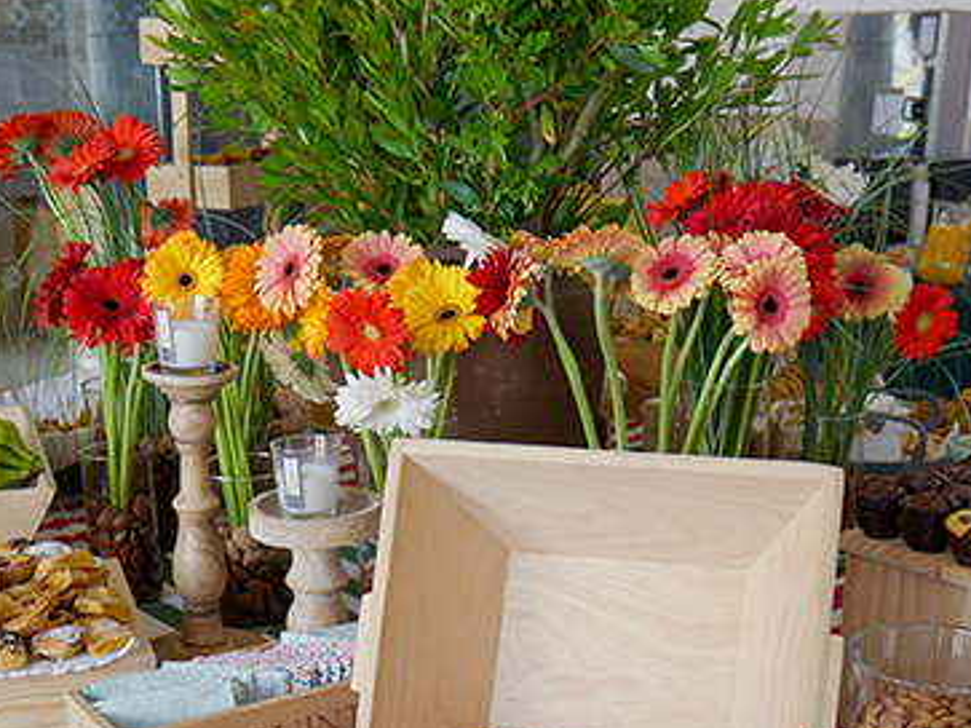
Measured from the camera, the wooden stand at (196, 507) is 1.73 metres away.
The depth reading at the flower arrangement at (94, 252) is 1.92 metres.
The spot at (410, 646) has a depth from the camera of 1.42 metres.
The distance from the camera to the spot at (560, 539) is 1.46 metres.
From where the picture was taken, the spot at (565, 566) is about 1.48 metres away.
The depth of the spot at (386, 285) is 1.43 metres.
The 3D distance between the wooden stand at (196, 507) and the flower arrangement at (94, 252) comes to 0.39 metres.
